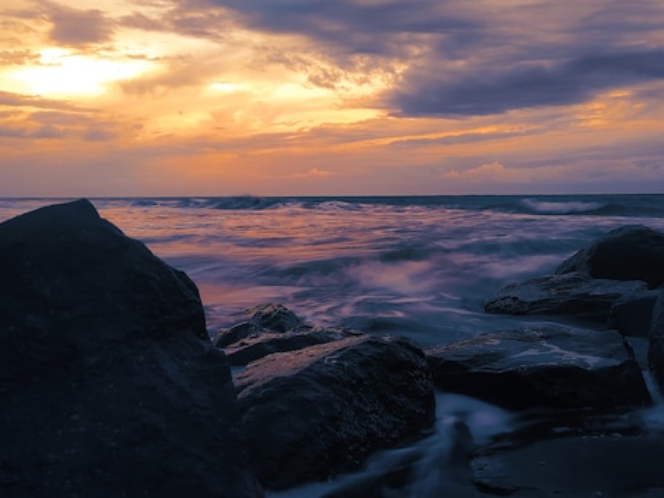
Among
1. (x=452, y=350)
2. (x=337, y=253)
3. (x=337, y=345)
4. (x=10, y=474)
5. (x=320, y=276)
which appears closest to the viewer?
(x=10, y=474)

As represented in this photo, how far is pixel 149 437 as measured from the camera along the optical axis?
6.56 feet

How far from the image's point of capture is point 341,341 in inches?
143

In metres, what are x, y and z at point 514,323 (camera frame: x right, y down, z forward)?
(1.82, 0.74, 6.77)

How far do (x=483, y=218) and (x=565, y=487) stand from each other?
2315 cm

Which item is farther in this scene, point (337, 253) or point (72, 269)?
point (337, 253)

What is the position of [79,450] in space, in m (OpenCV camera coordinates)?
(-0.71, 0.57, 1.91)

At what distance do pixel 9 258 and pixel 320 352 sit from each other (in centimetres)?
162

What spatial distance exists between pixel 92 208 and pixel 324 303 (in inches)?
249

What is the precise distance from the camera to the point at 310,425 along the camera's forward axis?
282 centimetres

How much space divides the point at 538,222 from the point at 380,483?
748 inches

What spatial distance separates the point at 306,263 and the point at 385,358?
8811 mm

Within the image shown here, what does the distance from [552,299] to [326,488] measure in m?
4.92

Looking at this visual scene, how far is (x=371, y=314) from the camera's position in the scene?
25.2 ft

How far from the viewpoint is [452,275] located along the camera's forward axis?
35.8 ft

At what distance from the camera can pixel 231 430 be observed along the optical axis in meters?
2.15

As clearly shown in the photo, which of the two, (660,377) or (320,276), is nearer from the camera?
(660,377)

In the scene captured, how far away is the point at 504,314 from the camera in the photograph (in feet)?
24.0

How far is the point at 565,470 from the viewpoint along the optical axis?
112 inches

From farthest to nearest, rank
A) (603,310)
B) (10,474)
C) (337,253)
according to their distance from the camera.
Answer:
1. (337,253)
2. (603,310)
3. (10,474)

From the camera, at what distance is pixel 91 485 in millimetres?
1864

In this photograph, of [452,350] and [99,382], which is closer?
[99,382]

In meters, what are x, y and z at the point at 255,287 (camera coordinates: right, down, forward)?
(-1.17, 0.60, 10.41)
